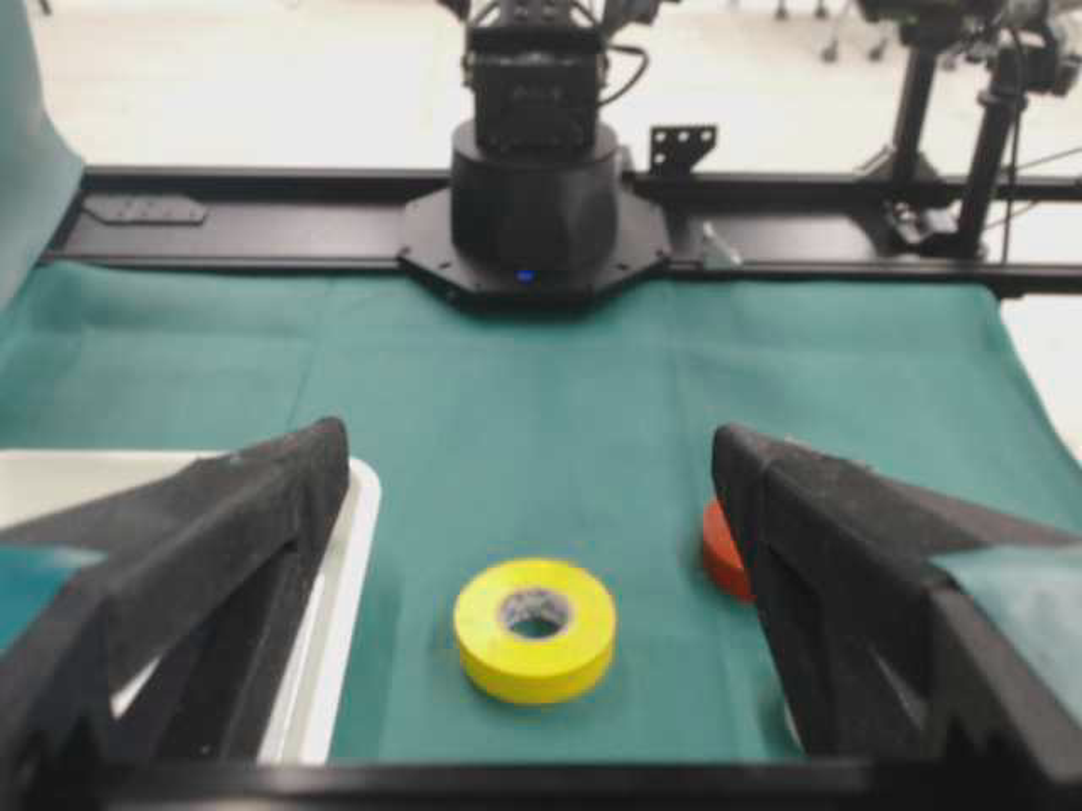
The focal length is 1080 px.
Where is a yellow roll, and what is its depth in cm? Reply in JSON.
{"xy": [550, 668], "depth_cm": 47.6}
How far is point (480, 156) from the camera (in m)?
0.76
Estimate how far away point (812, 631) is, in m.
0.14
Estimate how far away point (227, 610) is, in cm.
13.5
